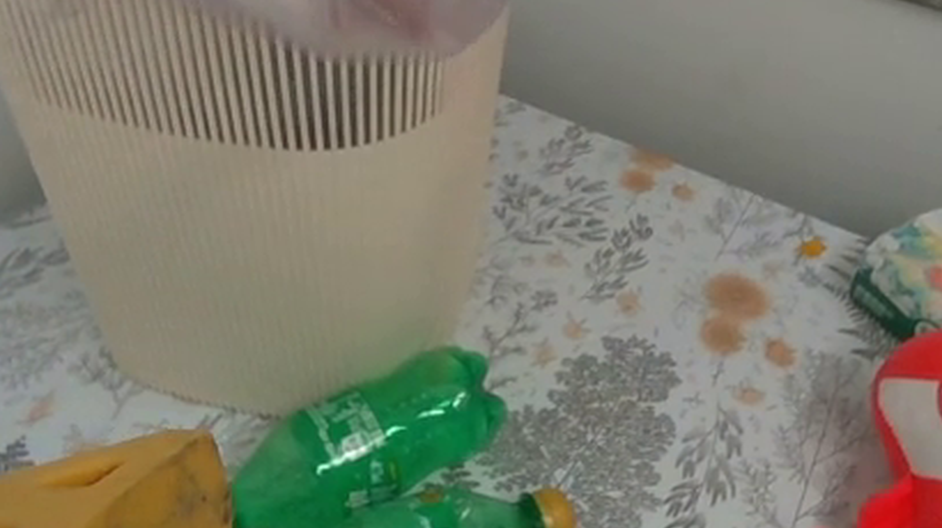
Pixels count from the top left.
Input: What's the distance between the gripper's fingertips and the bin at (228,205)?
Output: Approximately 35.3 cm.
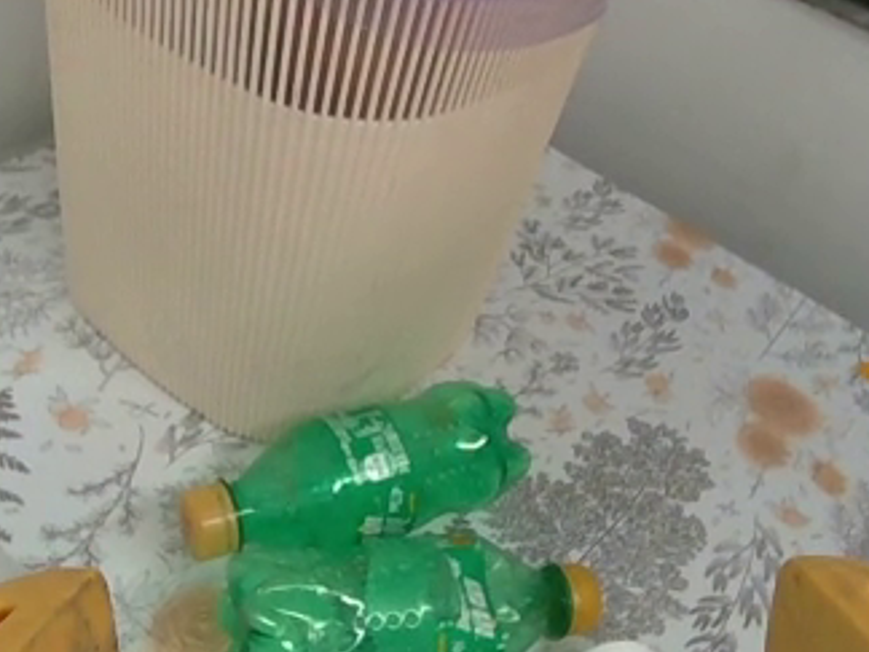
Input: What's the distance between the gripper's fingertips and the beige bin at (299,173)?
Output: Approximately 33.8 cm.
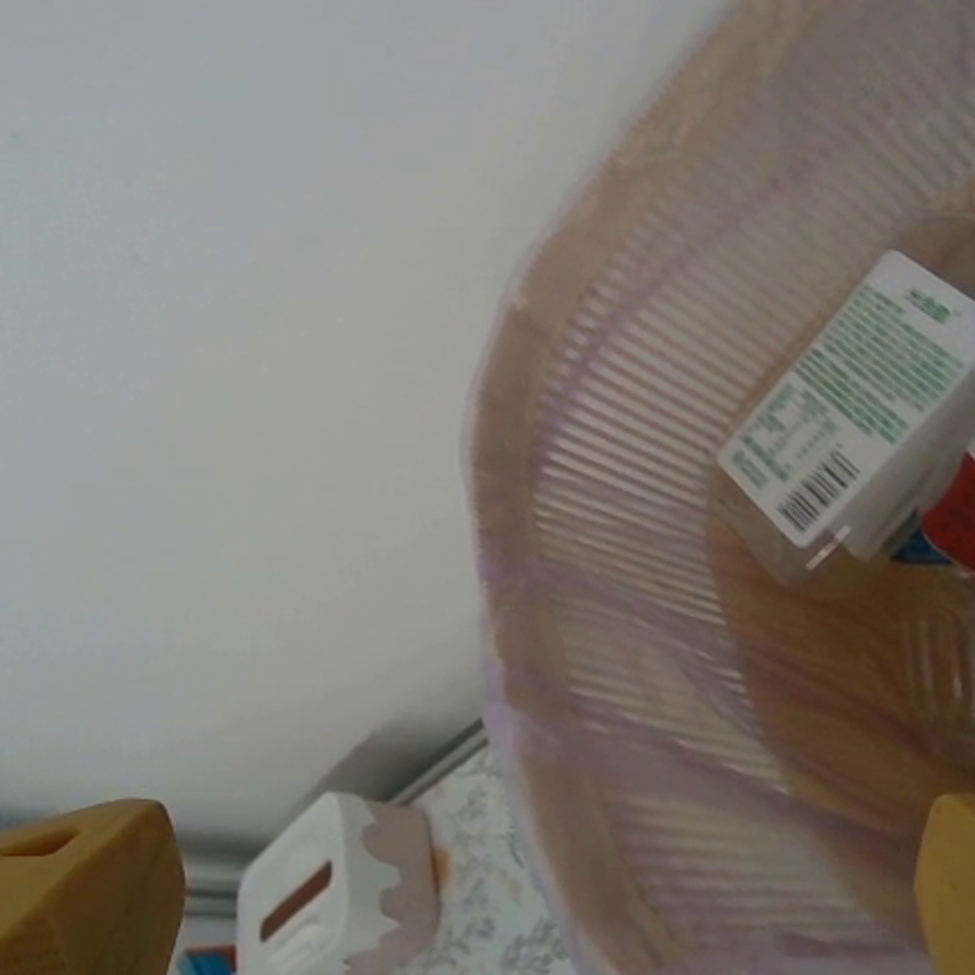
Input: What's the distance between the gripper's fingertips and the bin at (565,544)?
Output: Approximately 19.5 cm.
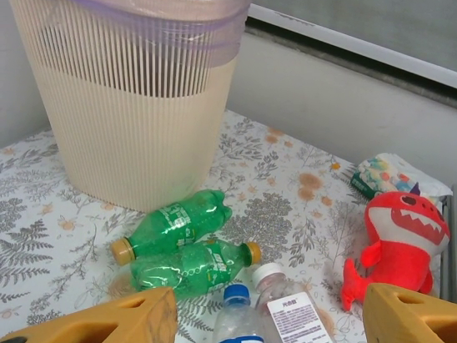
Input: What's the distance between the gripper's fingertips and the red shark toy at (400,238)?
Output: Approximately 40.1 cm.
